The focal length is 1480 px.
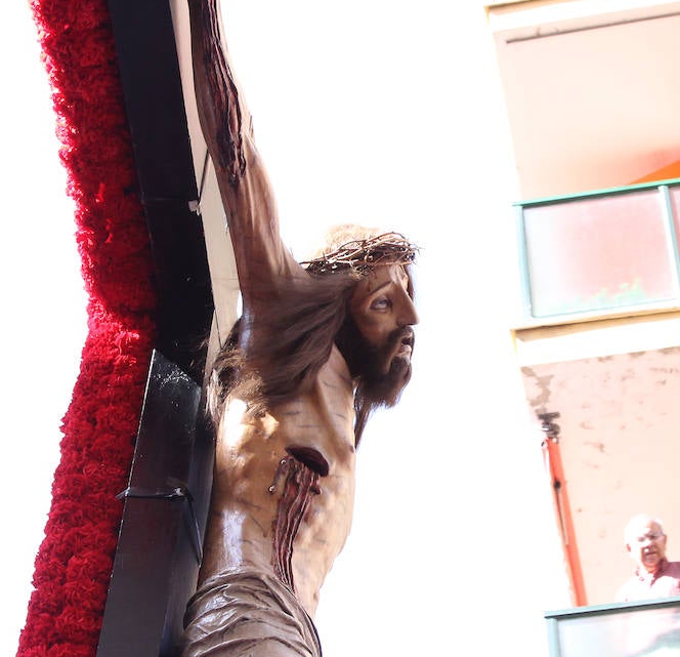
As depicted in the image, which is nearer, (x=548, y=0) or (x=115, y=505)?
(x=115, y=505)

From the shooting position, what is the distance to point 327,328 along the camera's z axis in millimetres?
4387

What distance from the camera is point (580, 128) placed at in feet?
41.2

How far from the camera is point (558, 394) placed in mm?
10227

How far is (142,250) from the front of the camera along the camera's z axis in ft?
14.2

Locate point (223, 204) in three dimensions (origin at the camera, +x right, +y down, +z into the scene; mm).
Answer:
(-334, -356, 4266)

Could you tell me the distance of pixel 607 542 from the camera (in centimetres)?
1174

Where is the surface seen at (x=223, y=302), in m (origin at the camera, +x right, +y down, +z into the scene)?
(-0.36, -0.08, 4.61)

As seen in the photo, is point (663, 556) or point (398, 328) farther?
point (663, 556)

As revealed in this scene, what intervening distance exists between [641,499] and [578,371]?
1.81m

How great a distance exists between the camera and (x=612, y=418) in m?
10.4

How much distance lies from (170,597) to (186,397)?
0.73m

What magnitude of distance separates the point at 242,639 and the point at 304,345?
0.99 meters

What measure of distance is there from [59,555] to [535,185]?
980 cm

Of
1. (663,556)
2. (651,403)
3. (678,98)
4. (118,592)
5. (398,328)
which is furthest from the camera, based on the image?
(678,98)

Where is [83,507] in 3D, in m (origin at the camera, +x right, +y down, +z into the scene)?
(-0.68, 0.48, 3.93)

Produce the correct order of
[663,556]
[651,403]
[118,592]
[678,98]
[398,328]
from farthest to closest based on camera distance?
[678,98] → [651,403] → [663,556] → [398,328] → [118,592]

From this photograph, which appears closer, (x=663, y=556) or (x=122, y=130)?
(x=122, y=130)

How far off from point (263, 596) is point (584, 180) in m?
9.87

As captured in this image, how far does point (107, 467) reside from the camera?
402 cm

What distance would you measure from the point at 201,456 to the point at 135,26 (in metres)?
1.21

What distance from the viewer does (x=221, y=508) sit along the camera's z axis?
399 cm

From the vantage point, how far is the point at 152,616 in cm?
370
